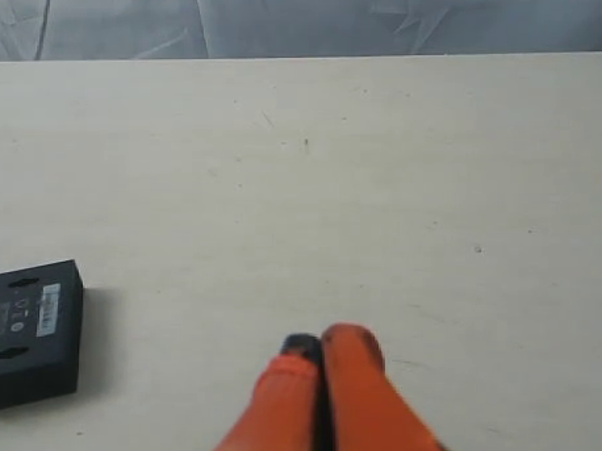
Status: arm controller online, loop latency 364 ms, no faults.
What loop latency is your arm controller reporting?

The arm controller reports a loop latency of 364 ms.

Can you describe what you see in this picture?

I see a pale, lightly marked tabletop with a black box-shaped device at the left edge, orange gripper fingers at the bottom, and grey-blue sheeting along the top.

How much more remote from the camera is point (596, 111) than the box located at (20, 334) in centimetres? Round it.

20 centimetres

Give me the depth of point (121, 387). (Unit: centimetres) Round it.

34 centimetres

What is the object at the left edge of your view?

It is a black box-shaped device with a label on it.

need distance the box located at (20, 334) to point (421, 130)
(Unit: centimetres) Round it.

34 centimetres

please estimate depth for point (552, 40)
(Unit: centimetres) Round it.

74 centimetres

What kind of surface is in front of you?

A pale, scuffed tabletop

